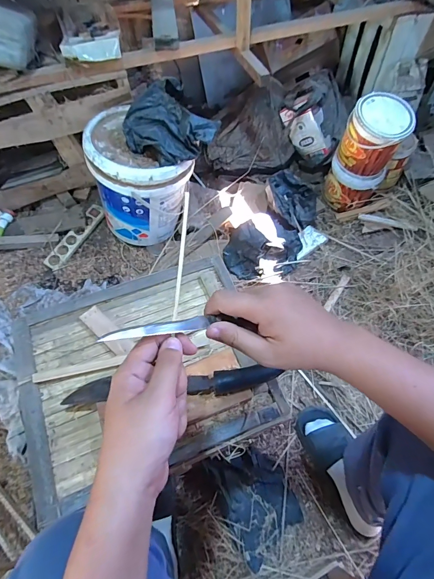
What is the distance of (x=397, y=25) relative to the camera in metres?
1.170

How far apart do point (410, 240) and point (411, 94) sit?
0.664 meters

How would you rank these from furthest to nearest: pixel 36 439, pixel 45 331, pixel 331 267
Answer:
1. pixel 331 267
2. pixel 45 331
3. pixel 36 439

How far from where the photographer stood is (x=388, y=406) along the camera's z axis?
325 millimetres

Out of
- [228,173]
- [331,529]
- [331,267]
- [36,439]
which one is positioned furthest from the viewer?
[228,173]

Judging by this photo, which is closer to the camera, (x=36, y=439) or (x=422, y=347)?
(x=36, y=439)

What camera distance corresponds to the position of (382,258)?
1085mm

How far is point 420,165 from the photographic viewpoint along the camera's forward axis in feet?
4.270

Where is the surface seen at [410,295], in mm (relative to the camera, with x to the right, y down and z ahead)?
(591, 16, 998)

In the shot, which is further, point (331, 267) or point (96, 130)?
point (331, 267)

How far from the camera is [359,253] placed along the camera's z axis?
113.0cm

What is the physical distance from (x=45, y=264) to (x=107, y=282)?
252mm

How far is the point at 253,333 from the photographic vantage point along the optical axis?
32.8cm

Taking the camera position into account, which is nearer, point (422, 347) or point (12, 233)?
point (422, 347)

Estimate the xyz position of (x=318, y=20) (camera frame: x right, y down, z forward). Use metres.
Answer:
(0.392, -1.039, 1.261)

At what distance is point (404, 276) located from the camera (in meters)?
1.022

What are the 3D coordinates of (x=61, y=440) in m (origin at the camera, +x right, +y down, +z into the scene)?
(-0.235, 0.228, 0.517)

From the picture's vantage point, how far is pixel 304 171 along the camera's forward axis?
1367 mm

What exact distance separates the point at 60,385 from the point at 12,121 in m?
0.804

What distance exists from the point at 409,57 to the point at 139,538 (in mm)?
1670

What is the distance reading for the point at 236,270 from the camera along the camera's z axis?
3.600 ft

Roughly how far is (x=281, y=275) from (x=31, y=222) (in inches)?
34.38

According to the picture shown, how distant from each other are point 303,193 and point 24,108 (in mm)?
907
